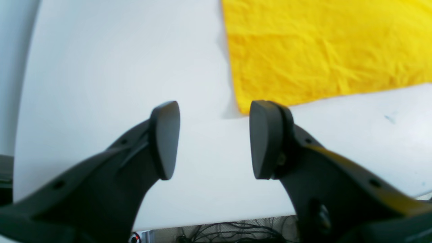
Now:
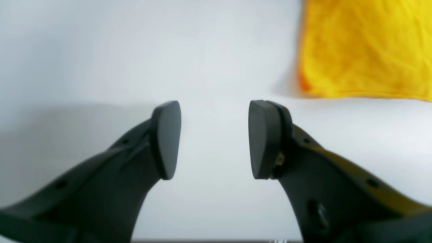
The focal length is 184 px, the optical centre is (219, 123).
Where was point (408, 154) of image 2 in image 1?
[333, 139]
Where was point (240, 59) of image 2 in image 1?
[195, 103]
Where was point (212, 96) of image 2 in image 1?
[182, 129]
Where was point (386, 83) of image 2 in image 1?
[298, 93]
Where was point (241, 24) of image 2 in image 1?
[192, 83]
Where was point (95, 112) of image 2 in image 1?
hidden
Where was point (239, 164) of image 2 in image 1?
[206, 170]
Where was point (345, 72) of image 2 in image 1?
[265, 94]
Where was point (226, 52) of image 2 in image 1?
[186, 101]
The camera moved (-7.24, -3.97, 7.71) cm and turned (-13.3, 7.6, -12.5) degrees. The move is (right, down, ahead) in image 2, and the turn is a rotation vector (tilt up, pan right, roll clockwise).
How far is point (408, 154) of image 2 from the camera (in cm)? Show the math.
Same point in image 1: (333, 139)
Lens distortion: small
With the camera's turn undone = (333, 139) rotated by (13.3, -7.6, 12.5) degrees = (300, 117)
Parallax in x = 300 − 408 = -108 px
Pixels from centre = 300 − 219 = 81 px
Depth = (focal length × move right − pixels from centre × move ahead) ÷ parallax = (184 × (-7.24) − 81 × 7.71) ÷ (-108) = (-1332.16 − 624.51) ÷ (-108) = -1956.67 ÷ (-108) = 18.1 cm
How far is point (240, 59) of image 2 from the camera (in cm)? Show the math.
Same point in image 1: (195, 103)
Lens distortion: small
With the camera's turn undone = (195, 103) rotated by (13.3, -7.6, 12.5) degrees = (178, 49)
Parallax in x = 178 − 240 = -62 px
Pixels from centre = 178 − 219 = -41 px
Depth = (focal length × move right − pixels from centre × move ahead) ÷ parallax = (184 × (-7.24) − (-41) × 7.71) ÷ (-62) = (-1332.16 − (-316.11)) ÷ (-62) = -1016.05 ÷ (-62) = 16.4 cm
